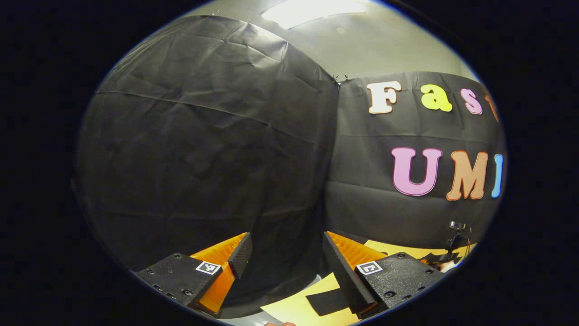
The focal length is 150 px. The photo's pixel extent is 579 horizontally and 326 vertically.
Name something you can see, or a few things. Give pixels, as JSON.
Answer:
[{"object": "table", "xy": [289, 310]}, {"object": "stand", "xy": [457, 237]}]

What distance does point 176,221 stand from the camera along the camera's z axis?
26.4cm

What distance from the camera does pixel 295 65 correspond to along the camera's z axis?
2.021 feet

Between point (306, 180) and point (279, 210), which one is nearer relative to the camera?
point (279, 210)

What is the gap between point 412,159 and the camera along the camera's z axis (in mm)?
582

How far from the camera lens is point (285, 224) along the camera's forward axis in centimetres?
58.7

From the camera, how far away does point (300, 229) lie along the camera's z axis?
0.682 m

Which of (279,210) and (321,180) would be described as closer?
(279,210)

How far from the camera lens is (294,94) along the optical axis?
628mm

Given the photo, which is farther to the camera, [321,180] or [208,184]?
[321,180]

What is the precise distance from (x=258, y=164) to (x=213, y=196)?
0.641 feet

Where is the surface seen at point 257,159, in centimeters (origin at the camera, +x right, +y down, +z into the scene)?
(-10.9, -1.8, 47.3)

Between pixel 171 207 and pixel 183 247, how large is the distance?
0.151 m

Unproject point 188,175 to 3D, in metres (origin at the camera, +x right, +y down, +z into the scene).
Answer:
(-0.260, 0.033, 0.305)

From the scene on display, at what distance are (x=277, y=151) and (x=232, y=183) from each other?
227 mm

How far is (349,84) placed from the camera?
95.6 centimetres

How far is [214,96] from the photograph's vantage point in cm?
33.8

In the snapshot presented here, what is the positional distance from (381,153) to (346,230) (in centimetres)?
58.6
